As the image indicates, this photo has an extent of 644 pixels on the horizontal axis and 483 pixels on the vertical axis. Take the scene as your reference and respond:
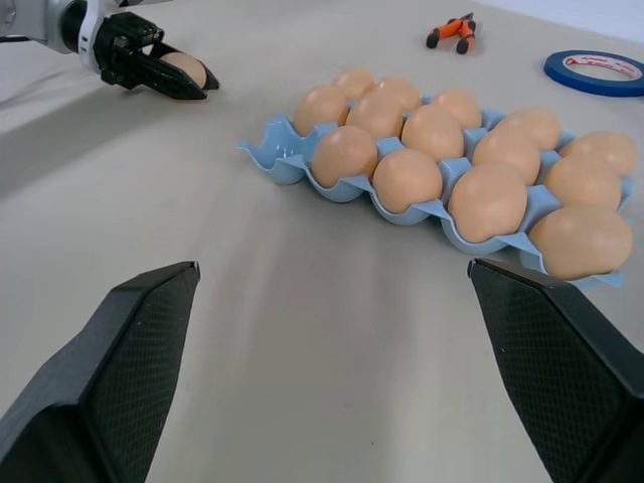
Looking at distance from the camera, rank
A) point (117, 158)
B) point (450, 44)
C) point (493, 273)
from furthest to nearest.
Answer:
point (450, 44)
point (117, 158)
point (493, 273)

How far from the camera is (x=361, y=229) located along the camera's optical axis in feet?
0.842

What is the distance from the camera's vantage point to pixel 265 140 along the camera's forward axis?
29.7cm

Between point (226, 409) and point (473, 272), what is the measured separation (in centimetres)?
12.2

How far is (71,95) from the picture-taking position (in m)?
0.401

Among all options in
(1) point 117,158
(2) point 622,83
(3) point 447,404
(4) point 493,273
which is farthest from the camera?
(2) point 622,83

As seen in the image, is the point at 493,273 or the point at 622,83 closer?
the point at 493,273

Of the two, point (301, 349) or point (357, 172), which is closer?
point (301, 349)

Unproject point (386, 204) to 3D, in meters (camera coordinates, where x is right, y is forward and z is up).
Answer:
(0.041, 0.234, 0.020)

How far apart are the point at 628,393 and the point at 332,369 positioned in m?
0.138

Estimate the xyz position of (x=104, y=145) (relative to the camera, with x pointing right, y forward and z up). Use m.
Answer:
(-0.178, 0.331, 0.078)

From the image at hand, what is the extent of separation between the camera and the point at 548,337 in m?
0.071

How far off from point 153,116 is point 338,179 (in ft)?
0.723

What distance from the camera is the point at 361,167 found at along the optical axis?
0.245 metres

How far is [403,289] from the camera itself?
0.220 m

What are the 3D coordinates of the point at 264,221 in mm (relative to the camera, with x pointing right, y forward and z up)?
(-34, 261, 11)

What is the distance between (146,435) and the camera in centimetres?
7.0

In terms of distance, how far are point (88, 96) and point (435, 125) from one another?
345 millimetres

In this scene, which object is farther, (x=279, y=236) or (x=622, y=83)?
(x=622, y=83)

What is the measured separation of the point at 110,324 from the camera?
0.217 ft

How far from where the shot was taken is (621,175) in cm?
24.0

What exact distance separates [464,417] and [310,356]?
0.235ft

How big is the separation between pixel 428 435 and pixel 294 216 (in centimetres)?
15.3
